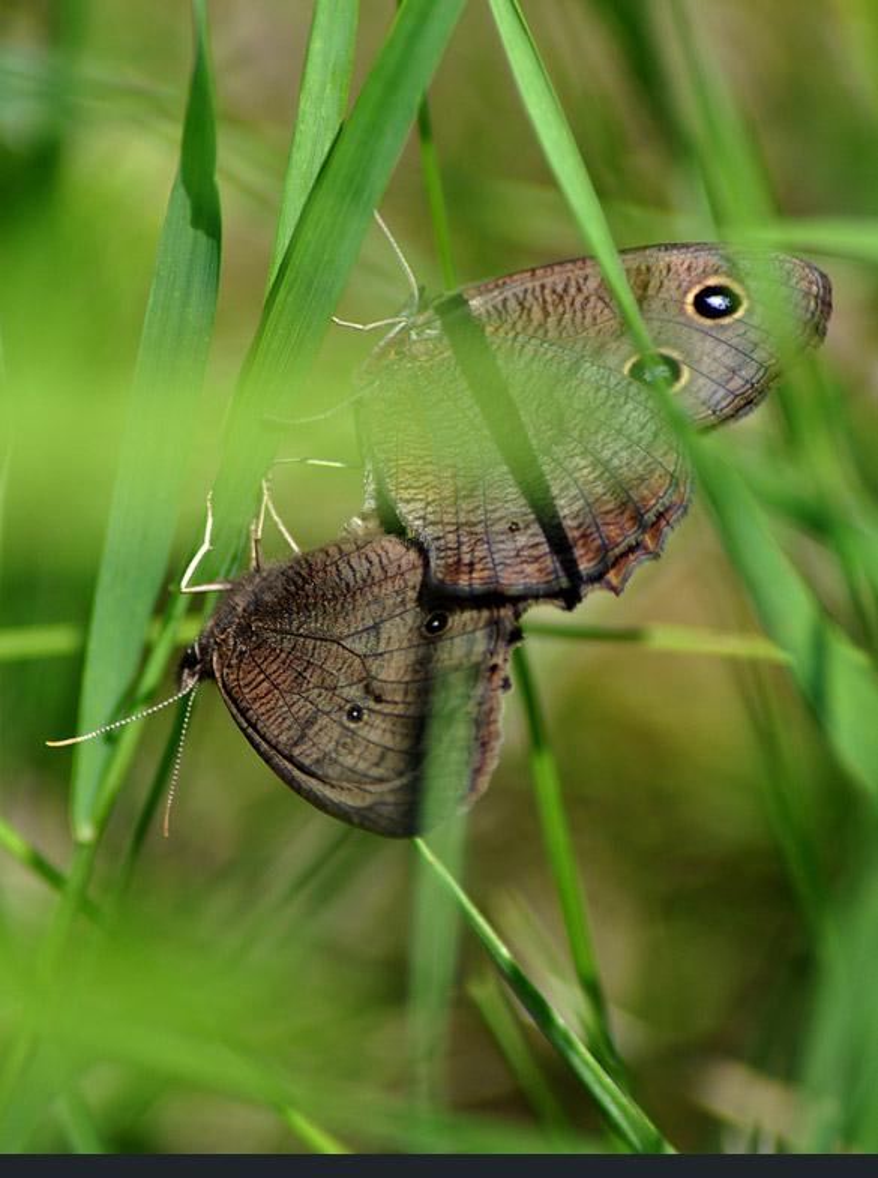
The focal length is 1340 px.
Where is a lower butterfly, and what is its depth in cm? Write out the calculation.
Location: (360, 683)
Endpoints: (221, 602), (496, 760)
Apparent size = sqrt((496 - 221)**2 + (760 - 602)**2) = 317 px
True size ~ 2.1 cm
Distance from the camera = focal length * true size / apparent size = 1340 * 2.1 / 317 = 8.9 cm
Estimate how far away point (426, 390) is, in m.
0.090
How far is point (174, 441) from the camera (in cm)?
8.0
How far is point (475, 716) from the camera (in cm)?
8.6
